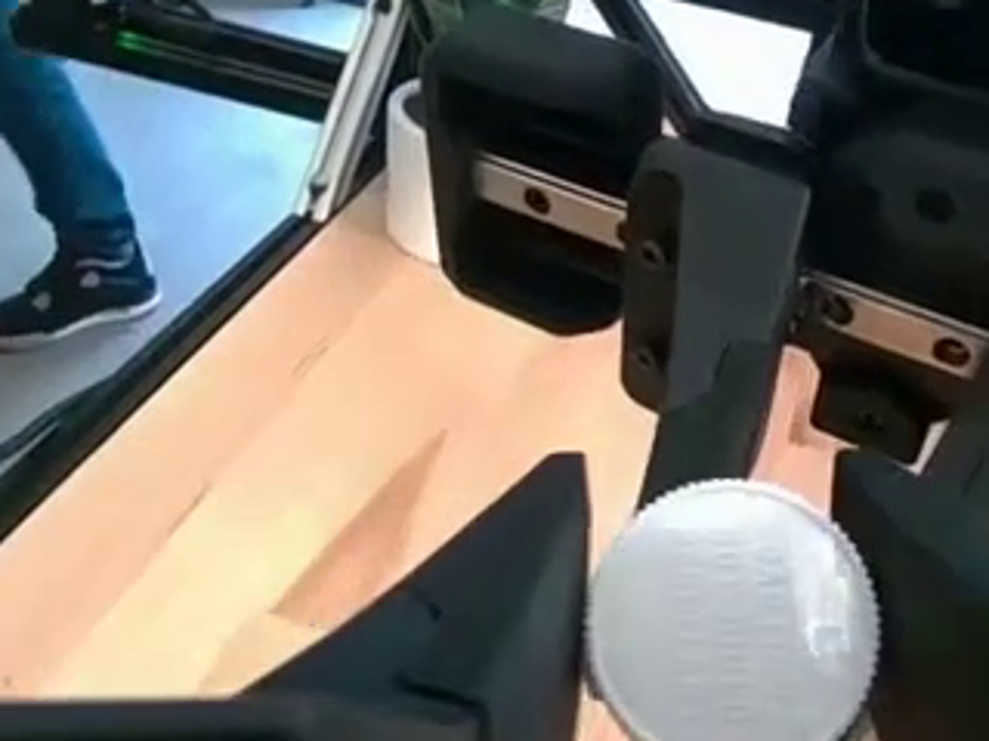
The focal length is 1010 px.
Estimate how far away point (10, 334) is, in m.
1.687
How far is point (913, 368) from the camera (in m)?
0.167
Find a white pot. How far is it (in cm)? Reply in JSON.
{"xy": [403, 174], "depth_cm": 53.9}
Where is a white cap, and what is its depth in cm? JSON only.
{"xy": [730, 612], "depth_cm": 8.7}
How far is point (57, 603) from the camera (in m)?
0.344
